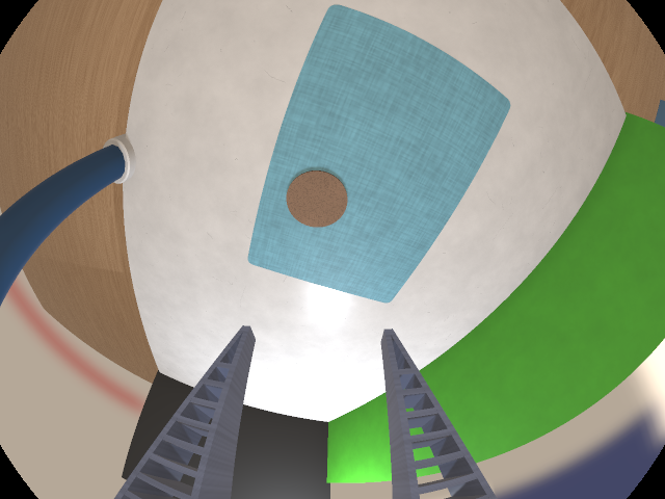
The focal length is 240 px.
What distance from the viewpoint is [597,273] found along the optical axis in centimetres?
26.7

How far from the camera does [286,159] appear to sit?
12.87 inches

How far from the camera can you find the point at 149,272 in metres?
0.46

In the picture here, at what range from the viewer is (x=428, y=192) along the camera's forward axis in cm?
35.1

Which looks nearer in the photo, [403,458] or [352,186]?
[403,458]

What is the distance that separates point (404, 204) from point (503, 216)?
0.21m

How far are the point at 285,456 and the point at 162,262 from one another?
3.383 feet

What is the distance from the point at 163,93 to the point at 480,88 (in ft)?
1.58

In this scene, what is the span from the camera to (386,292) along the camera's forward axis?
1.558 feet

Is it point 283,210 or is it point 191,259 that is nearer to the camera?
point 283,210

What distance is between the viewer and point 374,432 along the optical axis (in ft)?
2.35

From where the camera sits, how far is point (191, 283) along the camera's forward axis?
475mm

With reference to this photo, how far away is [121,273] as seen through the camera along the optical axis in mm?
1387

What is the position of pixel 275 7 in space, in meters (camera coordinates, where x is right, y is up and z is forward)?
(-0.075, 0.320, 0.196)

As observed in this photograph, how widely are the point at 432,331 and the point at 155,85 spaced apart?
2.560 feet

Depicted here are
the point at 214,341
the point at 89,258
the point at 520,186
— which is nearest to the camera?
the point at 520,186

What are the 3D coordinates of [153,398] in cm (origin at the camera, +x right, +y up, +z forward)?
(-82.4, -68.6, 73.2)
